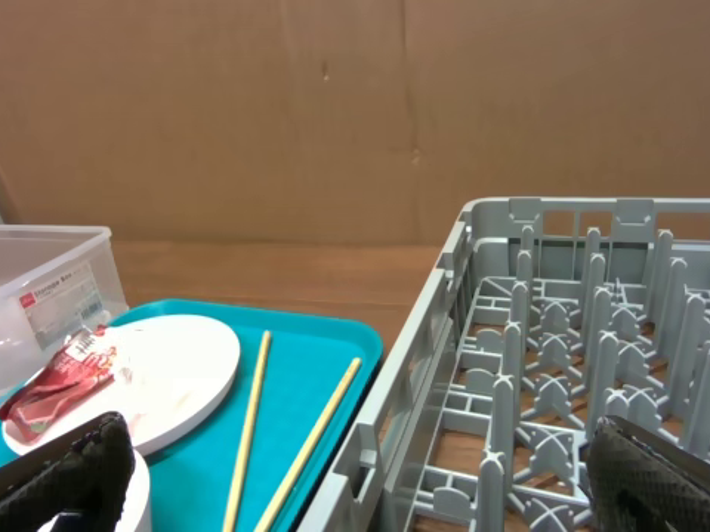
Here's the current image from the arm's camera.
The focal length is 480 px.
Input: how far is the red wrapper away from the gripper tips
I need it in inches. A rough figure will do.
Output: 16
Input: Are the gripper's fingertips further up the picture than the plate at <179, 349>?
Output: no
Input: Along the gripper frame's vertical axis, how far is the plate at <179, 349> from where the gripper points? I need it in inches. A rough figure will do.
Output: 8 down
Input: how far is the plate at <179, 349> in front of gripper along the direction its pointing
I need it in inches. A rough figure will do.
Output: 12
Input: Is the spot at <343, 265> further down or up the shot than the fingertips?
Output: up
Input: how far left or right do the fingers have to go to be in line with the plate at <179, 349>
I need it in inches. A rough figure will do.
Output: 7 left
